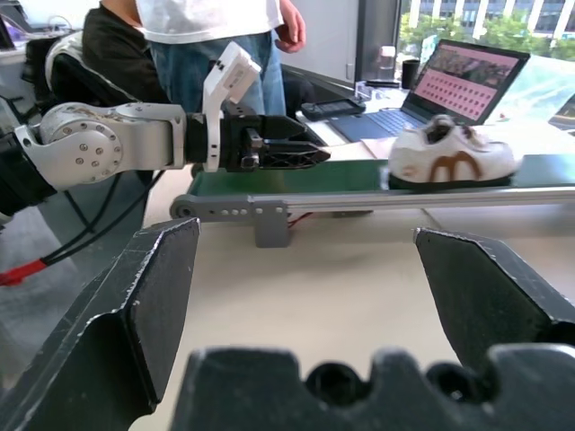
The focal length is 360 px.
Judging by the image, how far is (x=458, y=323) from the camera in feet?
0.272

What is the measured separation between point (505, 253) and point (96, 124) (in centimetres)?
29.0

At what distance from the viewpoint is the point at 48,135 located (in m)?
0.269

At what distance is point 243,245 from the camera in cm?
40.1

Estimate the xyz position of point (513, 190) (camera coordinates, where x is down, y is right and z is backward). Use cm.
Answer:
(-2.4, 24.0, -36.5)

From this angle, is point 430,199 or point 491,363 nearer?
point 491,363

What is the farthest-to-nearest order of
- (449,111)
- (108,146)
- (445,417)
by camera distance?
(449,111), (108,146), (445,417)

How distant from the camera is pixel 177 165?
1.054ft

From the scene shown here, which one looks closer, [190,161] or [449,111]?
[190,161]

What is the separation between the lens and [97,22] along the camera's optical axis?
92.8cm

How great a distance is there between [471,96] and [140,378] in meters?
0.843

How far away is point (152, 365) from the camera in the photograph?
6.5 cm

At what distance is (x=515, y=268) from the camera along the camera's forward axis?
69 mm

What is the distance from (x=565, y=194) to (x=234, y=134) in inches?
13.63

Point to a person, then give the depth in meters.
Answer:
[207, 36], 0.782 meters

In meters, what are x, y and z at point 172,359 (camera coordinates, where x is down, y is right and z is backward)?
(0.031, -0.024, -0.076)

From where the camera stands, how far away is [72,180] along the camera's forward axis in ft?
0.922

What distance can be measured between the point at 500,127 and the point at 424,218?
0.316 metres
